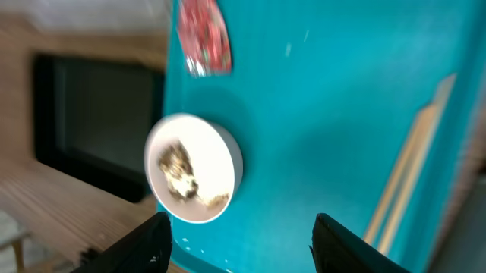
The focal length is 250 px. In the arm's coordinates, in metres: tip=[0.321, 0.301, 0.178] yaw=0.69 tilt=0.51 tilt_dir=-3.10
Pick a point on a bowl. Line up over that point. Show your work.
Bowl: pixel (209, 144)
Going straight down, the gripper lands at: (312, 148)
Error right in the picture ≈ -0.114 m
Error up in the picture ≈ 0.000 m
Picture right, in the arm's axes = (cos(yaw), sin(yaw)) = (cos(0.69), sin(0.69)) = (0.771, 0.637)
Picture up, in the arm's axes = (-sin(yaw), cos(yaw)) = (-0.637, 0.771)
Move = error right × picture right + error up × picture up = -0.114 × (0.771, 0.637) + 0.000 × (-0.637, 0.771) = (-0.088, -0.073) m
New position = tip + move = (0.321, 0.301) + (-0.088, -0.073) = (0.233, 0.228) m
Distance to move = √((-0.088)² + (-0.073)²) = 0.114 m
Lined up already (within 0.02 m)? 0.114 ≥ 0.02, so no
